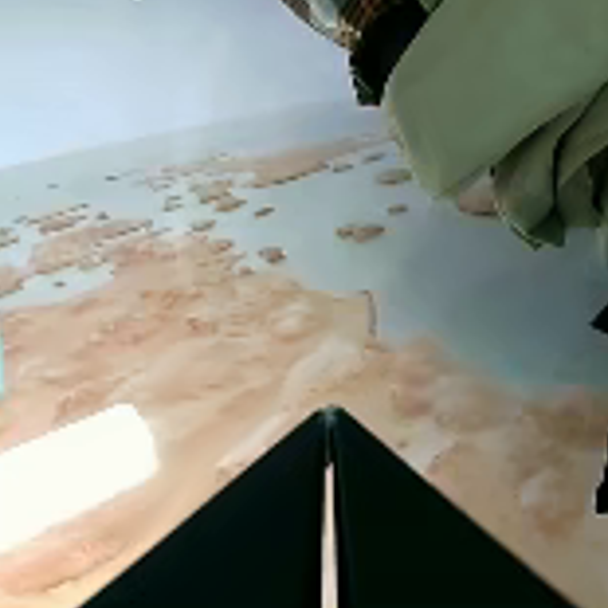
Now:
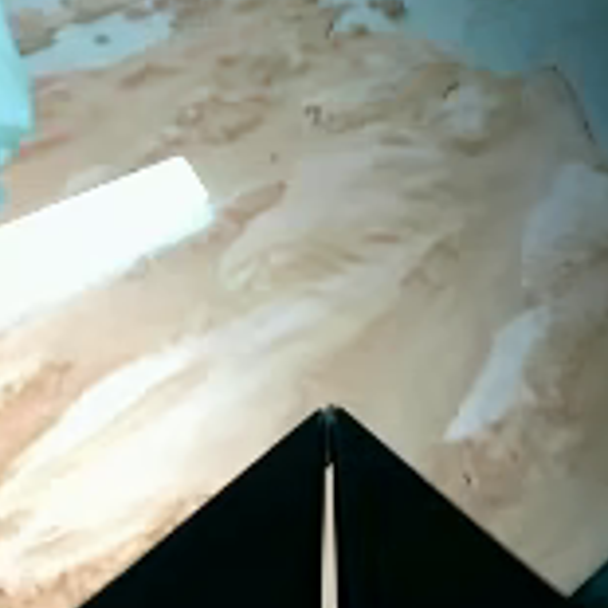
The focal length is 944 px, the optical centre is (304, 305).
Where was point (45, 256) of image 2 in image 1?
[5, 515]
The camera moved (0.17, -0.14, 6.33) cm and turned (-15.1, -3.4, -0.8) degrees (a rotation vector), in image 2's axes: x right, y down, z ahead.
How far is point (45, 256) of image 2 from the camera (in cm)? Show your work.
Same point in image 1: (5, 515)
Lens distortion: small
With the camera's turn undone = (5, 515) rotated by (15.1, 3.4, 0.8) degrees = (71, 258)
Shift in x = 71 − 45 = 26 px
Pixels from centre = 71 − 304 = -233 px
Depth = (focal length × move right − pixels from centre × move ahead) ÷ shift = (944 × 0.17 − (-233) × 6.33) ÷ 26 = (160.48 − (-1474.89)) ÷ 26 = 1635.37 ÷ 26 = 62.9 cm
